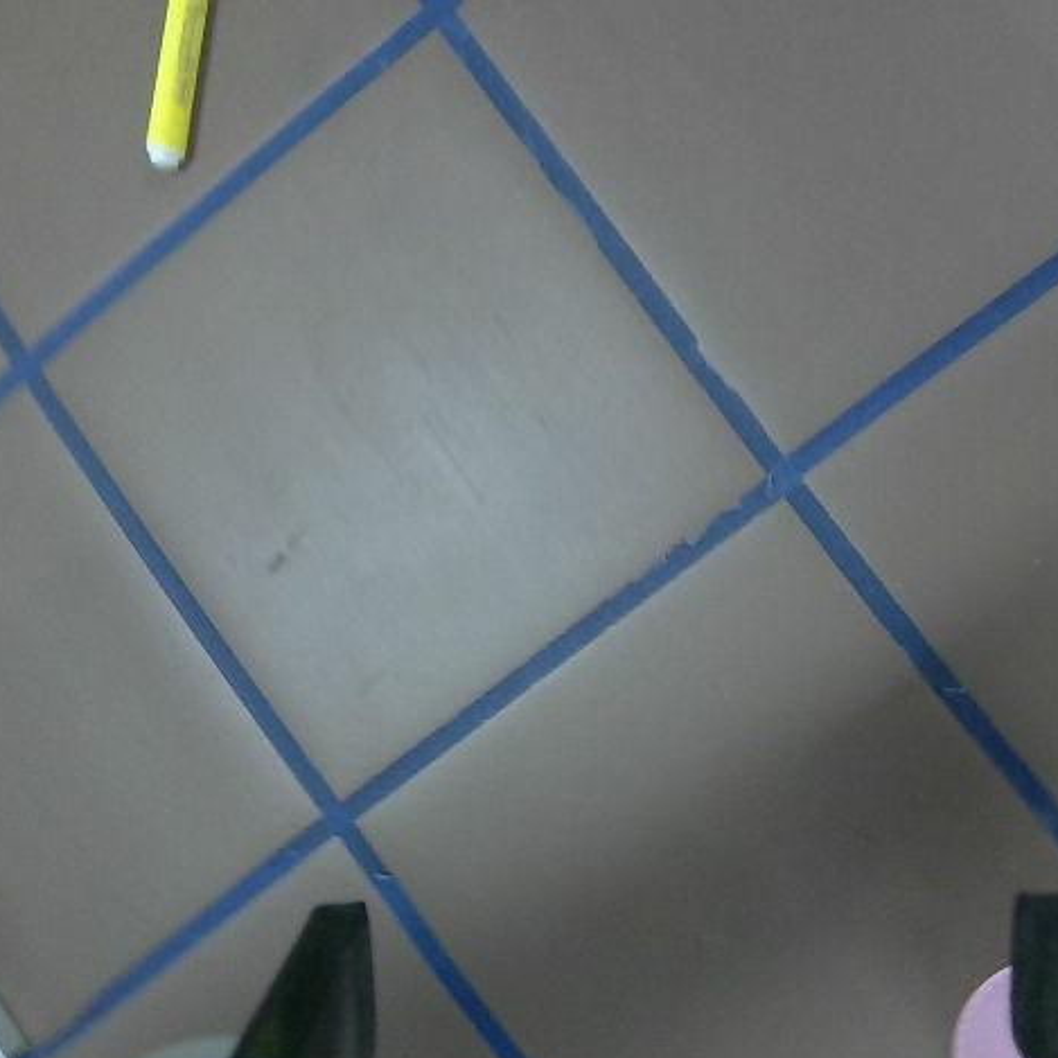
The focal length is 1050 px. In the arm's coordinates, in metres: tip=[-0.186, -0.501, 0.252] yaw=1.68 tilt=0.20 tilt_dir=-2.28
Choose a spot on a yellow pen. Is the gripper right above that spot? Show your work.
Yellow pen: pixel (170, 129)
Spot straight below the gripper: (732, 707)
Gap right in the image ≈ -0.231 m
Gap up in the image ≈ 0.250 m
Image right, in the arm's axes = (cos(yaw), sin(yaw)) = (cos(1.68), sin(1.68)) = (-0.109, 0.994)
Image up, in the arm's axes = (-sin(yaw), cos(yaw)) = (-0.994, -0.109)
Move = gap right * image right + gap up * image up = -0.231 * (-0.109, 0.994) + 0.250 * (-0.994, -0.109) = (-0.223, -0.257) m
New position = tip + move = (-0.186, -0.501) + (-0.223, -0.257) = (-0.409, -0.758) m
Length of the move = sqrt((-0.223)^2 + (-0.257)^2) = 0.340 m
Lined up (within 0.02 m)? 0.340 >= 0.02, so no
